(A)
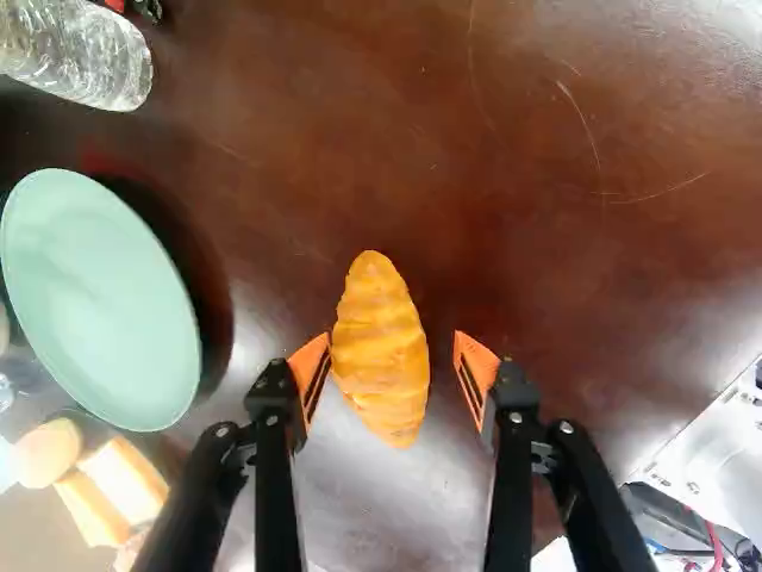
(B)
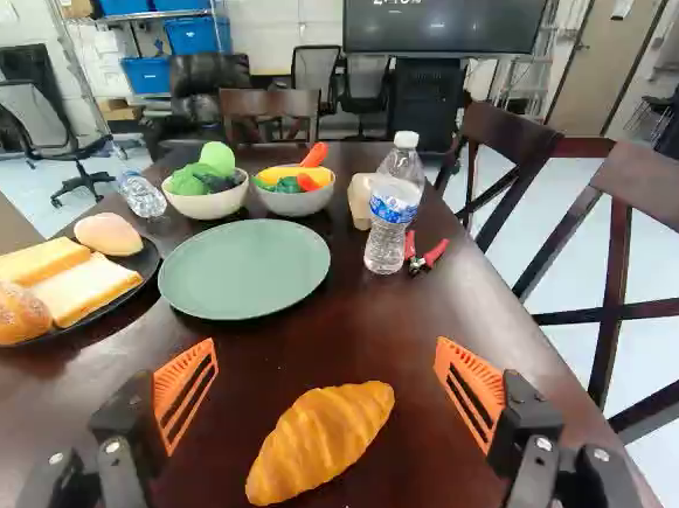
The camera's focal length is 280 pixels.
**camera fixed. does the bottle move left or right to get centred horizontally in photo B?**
right

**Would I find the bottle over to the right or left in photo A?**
left

